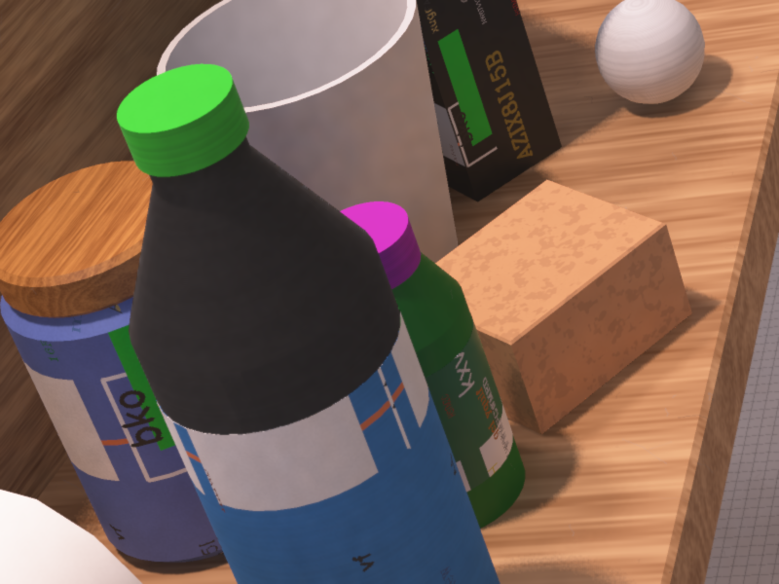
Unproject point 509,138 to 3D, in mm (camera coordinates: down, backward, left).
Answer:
(-55, -928, -43)

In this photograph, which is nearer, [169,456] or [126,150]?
[169,456]

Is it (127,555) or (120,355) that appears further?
(127,555)

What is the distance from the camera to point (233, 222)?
634 mm

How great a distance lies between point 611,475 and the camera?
78.4 cm

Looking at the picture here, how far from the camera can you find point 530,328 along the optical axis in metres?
0.793

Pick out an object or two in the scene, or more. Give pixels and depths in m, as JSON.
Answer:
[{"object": "bottle", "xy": [284, 360], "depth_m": 0.638}]

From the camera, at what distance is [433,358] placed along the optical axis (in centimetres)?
74.8

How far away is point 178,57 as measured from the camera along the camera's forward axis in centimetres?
88.1

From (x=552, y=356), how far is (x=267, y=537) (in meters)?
0.160

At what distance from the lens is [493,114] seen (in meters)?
0.920

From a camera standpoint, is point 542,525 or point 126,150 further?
point 126,150

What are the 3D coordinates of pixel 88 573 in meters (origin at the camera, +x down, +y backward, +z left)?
(0.068, -0.622, 0.072)

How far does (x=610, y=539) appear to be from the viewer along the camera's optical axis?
76.0cm

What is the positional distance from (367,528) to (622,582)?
0.347 feet

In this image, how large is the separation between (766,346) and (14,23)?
1.610 m

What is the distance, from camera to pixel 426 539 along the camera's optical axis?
0.682m

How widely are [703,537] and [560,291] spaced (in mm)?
88
